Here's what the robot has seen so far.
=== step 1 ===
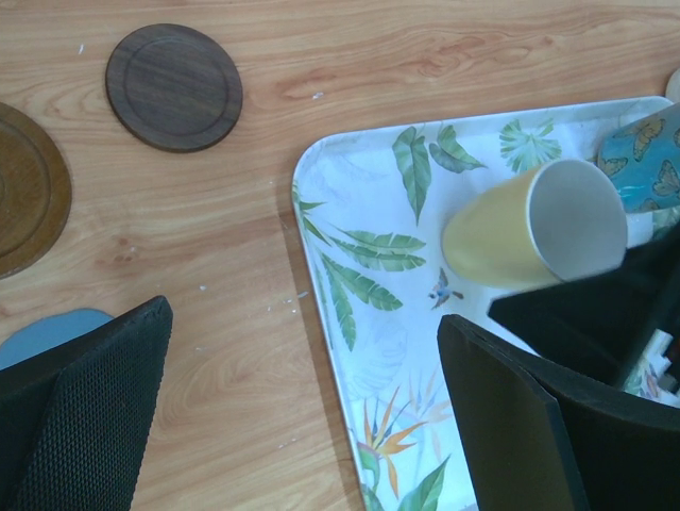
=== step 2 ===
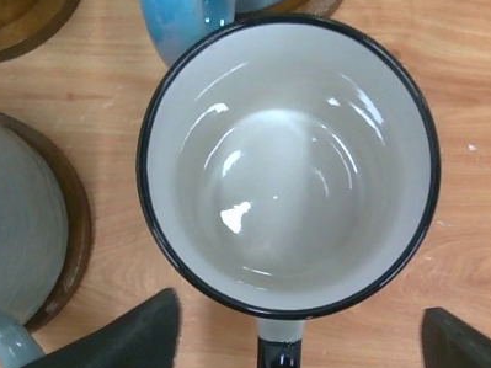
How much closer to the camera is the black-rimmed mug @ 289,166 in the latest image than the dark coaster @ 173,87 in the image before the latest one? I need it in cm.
13.5 centimetres

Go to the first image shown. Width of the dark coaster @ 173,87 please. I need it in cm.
~9.0 centimetres

